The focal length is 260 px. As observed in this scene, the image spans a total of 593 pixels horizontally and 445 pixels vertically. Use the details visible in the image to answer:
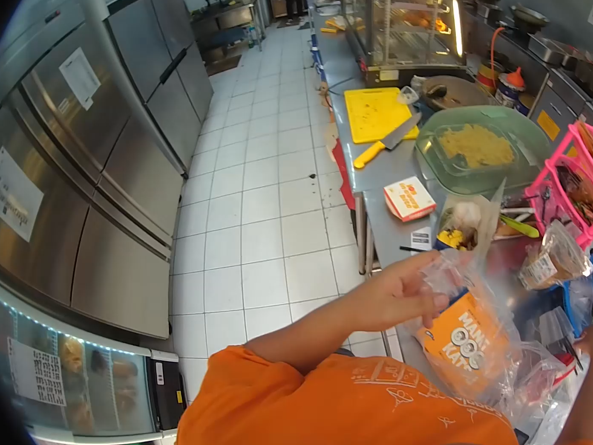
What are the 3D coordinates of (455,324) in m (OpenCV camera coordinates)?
(0.337, 0.235, 0.471)

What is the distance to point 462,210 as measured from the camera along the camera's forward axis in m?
0.586

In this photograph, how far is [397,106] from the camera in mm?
899

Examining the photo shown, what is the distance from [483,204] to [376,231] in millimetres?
317

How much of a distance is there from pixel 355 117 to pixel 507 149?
584 millimetres

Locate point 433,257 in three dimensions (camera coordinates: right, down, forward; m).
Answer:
(0.130, 0.035, 0.227)

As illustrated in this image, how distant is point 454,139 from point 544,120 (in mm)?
1479

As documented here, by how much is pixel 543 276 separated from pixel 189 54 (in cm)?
303.3

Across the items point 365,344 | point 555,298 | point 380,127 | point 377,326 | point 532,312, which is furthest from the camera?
point 365,344

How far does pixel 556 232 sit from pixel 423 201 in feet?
1.211

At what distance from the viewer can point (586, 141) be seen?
0.284 m

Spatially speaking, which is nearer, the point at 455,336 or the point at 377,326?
the point at 377,326

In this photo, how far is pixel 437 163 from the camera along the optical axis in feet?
2.400

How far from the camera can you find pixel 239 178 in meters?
2.139

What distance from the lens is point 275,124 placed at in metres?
2.397

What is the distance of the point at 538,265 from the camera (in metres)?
0.429

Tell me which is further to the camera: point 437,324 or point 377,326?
point 437,324

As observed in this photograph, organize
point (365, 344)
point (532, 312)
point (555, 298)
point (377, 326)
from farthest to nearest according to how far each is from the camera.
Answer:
point (365, 344) → point (532, 312) → point (555, 298) → point (377, 326)

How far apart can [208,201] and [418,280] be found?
207.8 centimetres

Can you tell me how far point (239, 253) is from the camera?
177.9cm

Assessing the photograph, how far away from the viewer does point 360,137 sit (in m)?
0.864

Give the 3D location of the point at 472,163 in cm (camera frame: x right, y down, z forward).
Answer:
(55.7, -19.1, 68.5)
